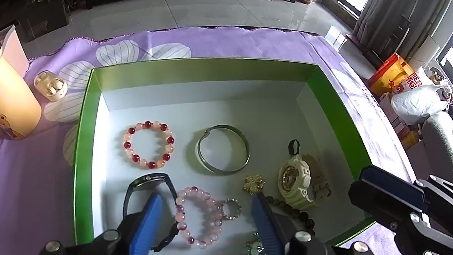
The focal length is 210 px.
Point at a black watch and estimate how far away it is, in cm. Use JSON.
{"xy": [147, 185], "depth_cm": 18.7}
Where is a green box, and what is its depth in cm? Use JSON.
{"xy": [80, 165], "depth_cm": 13.9}
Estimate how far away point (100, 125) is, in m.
0.20
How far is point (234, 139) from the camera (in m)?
0.24
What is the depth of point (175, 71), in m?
0.21
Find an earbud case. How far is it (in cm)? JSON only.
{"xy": [51, 85], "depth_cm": 23.3}
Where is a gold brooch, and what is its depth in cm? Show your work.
Pixel: (254, 182)
Endpoints: (252, 194), (256, 174)
Span in pixels = √((256 - 252)² + (194 - 174)²) = 20 px
Actual span ≈ 2.1 cm
Depth = focal length · actual span / span in pixels = 210 · 2.1 / 20 = 22.1 cm
